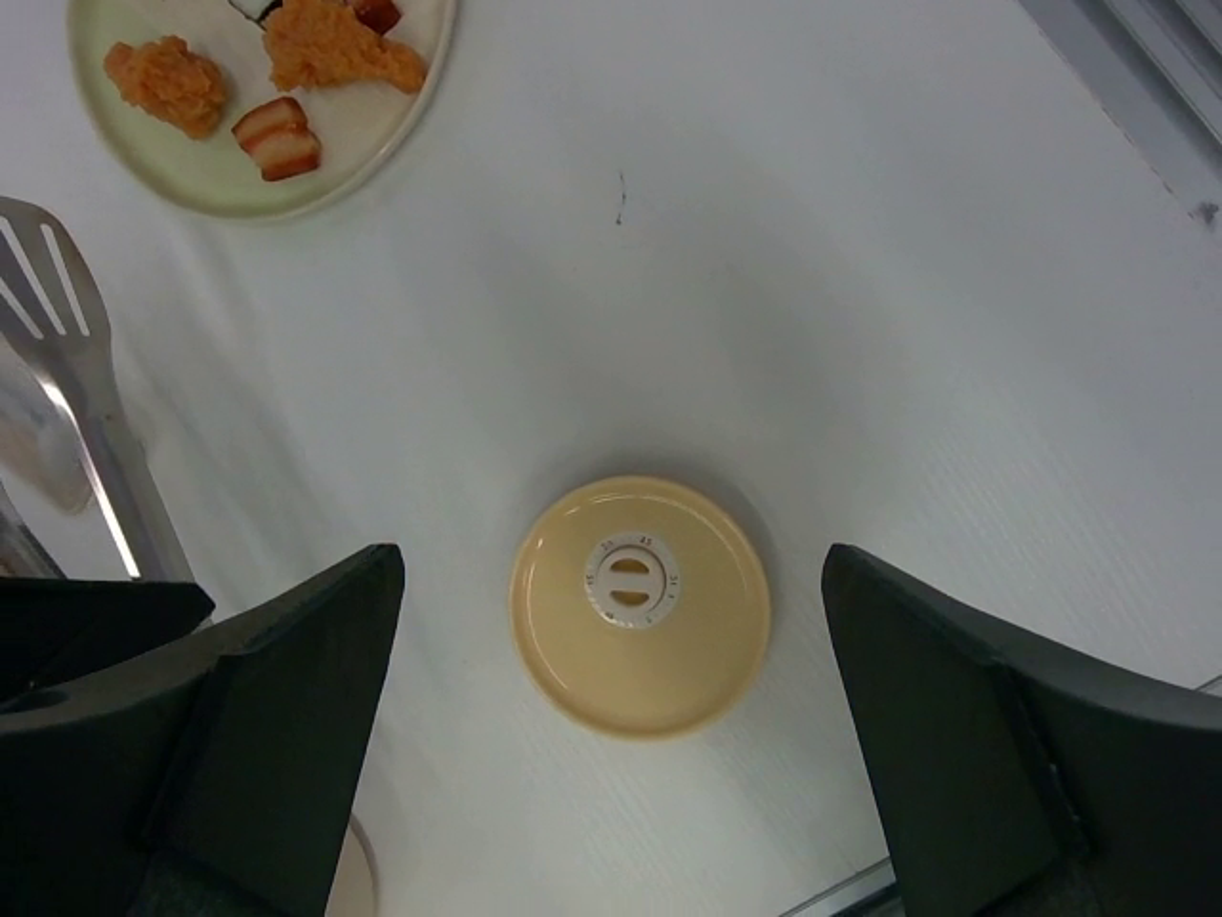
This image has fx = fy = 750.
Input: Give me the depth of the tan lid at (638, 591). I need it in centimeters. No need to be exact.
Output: 32 cm
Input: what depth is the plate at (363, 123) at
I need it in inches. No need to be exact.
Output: 14 in
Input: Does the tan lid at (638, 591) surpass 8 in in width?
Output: no
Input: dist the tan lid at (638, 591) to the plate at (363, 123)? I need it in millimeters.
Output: 250 mm
